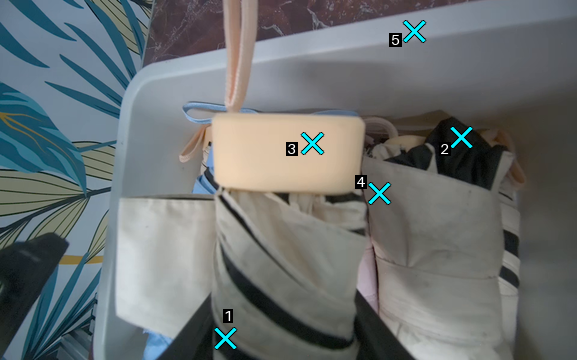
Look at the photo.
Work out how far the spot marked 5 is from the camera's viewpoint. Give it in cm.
about 8.5 cm

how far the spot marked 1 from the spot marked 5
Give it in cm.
about 12.9 cm

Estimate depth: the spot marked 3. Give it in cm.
about 6.1 cm

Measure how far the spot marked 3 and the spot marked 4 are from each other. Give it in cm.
about 8.8 cm

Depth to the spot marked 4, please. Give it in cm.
about 12.9 cm

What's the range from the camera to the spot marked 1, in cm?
about 6.4 cm

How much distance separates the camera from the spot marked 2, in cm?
about 12.3 cm

